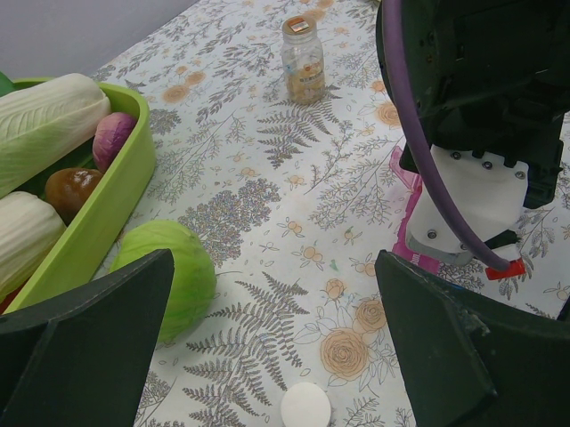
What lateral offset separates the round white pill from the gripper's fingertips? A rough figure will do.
Right by 2 cm.
